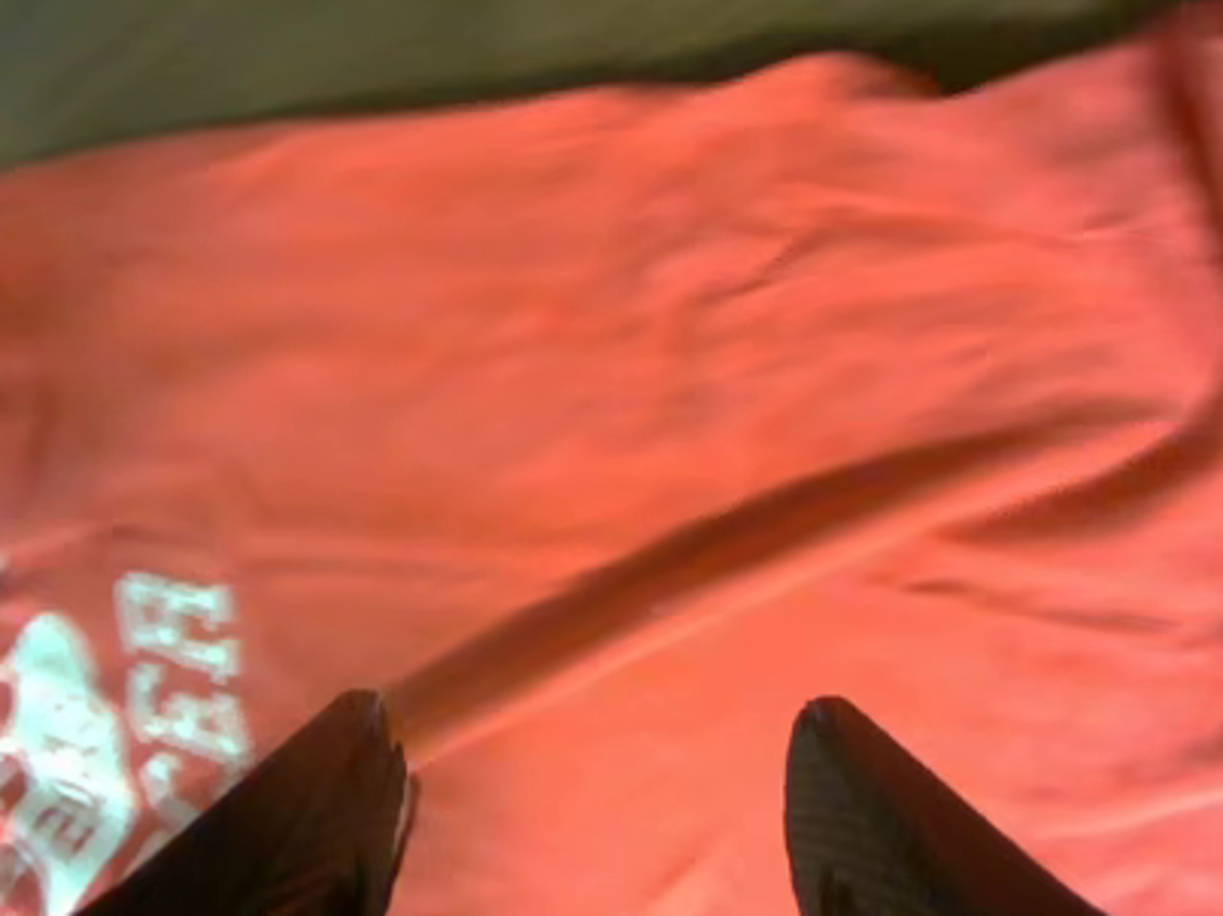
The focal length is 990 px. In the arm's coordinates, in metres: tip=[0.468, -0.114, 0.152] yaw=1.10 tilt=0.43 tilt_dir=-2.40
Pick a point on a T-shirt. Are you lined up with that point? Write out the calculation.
T-shirt: at (620, 414)
Where the gripper would land: (856, 364)
Offset right in the image: about -0.060 m
Offset up in the image: about -0.021 m
Image right, in the arm's axes = (cos(yaw), sin(yaw)) = (cos(1.10), sin(1.10)) = (0.454, 0.891)
Image up, in the arm's axes = (-sin(yaw), cos(yaw)) = (-0.891, 0.454)
Move = offset right * image right + offset up * image up = -0.060 * (0.454, 0.891) + (-0.021) * (-0.891, 0.454) = (-0.009, -0.063) m
Target = tip + move = (0.468, -0.114) + (-0.009, -0.063) = (0.459, -0.177) m
Distance to move = sqrt((-0.009)^2 + (-0.063)^2) = 0.064 m
Lined up (within 0.02 m)? 0.064 >= 0.02, so no
